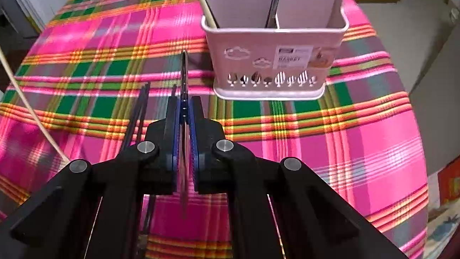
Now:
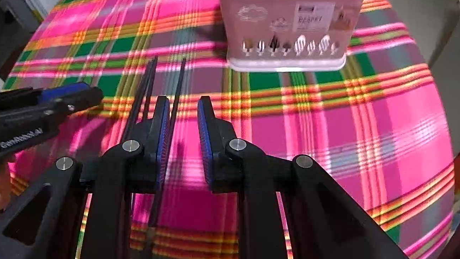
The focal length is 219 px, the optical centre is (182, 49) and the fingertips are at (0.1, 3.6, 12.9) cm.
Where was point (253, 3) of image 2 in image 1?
[237, 45]
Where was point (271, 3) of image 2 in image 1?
[254, 46]
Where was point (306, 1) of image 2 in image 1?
[286, 45]
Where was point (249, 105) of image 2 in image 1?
[232, 131]
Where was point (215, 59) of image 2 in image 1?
[203, 87]
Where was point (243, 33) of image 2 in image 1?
[229, 68]
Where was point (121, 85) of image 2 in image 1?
[117, 107]
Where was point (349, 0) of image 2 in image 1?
[327, 43]
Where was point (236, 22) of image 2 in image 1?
[222, 60]
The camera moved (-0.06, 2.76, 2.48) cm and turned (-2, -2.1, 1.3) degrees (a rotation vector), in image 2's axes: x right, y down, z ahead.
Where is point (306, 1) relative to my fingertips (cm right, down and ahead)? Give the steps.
Same point in image 1: (286, 45)
Lens distortion: too large to triangulate
Depth ≈ 16.2 cm
Right of the camera ≈ 10.6 cm
Down from the camera ≈ -4.1 cm
From the fingertips = (right, down, depth) - fingertips = (10.6, -4.1, 16.2) - (0.1, 3.6, 12.9) = (10.5, -7.7, 3.3) cm
Between the fingers? no
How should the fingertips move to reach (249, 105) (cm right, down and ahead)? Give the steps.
Same point in image 1: (232, 131)
Lens distortion: too large to triangulate
Depth ≈ 21.1 cm
Right of the camera ≈ 6.9 cm
Down from the camera ≈ 5.8 cm
From the fingertips = (right, down, depth) - fingertips = (6.9, 5.8, 21.1) - (0.1, 3.6, 12.9) = (6.8, 2.2, 8.2) cm
Between the fingers? no
